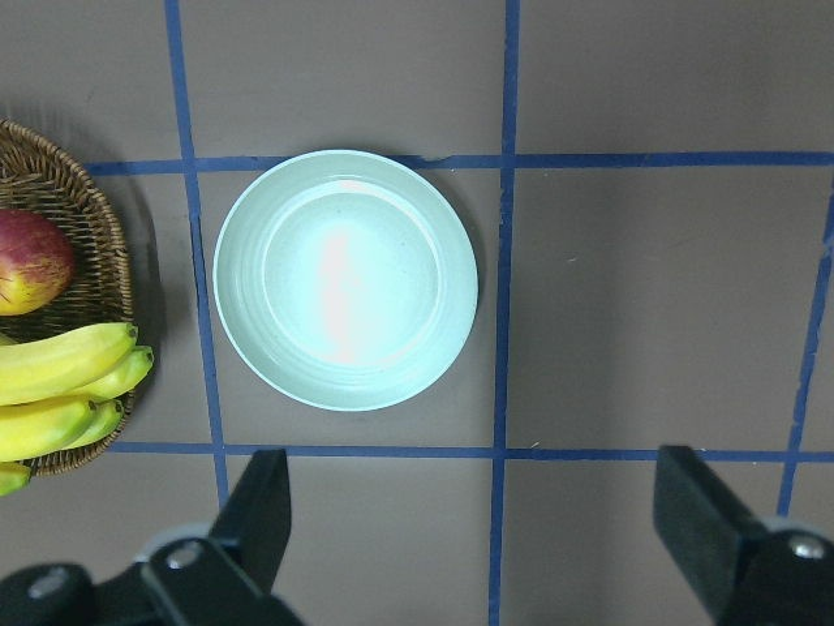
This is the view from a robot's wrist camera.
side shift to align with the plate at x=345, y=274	8.1 centimetres to the left.
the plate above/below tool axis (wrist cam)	0.2 centimetres up.
